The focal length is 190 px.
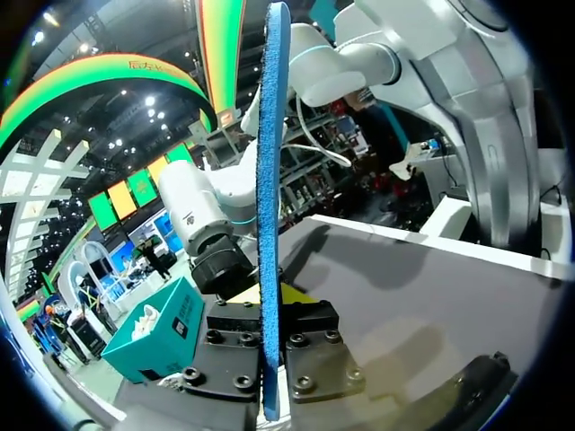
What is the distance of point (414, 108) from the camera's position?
0.353 meters

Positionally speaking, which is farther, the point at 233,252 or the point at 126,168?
the point at 126,168

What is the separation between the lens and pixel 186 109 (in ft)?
15.551

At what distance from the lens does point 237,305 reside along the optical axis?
85 mm

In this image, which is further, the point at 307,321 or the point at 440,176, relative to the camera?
the point at 440,176

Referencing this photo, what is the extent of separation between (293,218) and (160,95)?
180.62 inches

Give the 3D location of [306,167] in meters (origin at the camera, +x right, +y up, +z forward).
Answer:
(0.329, 0.610, 2.379)

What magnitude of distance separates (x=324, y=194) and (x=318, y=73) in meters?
2.389

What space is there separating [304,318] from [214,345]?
4.1cm

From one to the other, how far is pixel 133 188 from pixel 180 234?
675.6 cm

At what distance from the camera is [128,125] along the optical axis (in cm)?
357.6

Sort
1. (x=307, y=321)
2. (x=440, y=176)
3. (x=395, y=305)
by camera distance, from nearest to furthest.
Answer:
(x=307, y=321)
(x=395, y=305)
(x=440, y=176)

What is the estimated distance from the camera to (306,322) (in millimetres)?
74

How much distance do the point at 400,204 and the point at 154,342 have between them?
237.9cm

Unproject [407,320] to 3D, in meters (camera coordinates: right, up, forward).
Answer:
(0.197, -0.164, 0.214)

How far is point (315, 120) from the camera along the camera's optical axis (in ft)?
7.598

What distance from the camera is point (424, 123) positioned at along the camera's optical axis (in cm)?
79.7

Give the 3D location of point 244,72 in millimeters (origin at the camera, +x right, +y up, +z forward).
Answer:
(-1119, 4395, 4578)

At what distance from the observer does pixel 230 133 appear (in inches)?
81.69

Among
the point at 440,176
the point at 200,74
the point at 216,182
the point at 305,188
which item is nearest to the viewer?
the point at 216,182

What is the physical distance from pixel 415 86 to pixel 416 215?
146.0cm

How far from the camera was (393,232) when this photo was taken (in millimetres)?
456

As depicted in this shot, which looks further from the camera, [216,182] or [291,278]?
[291,278]
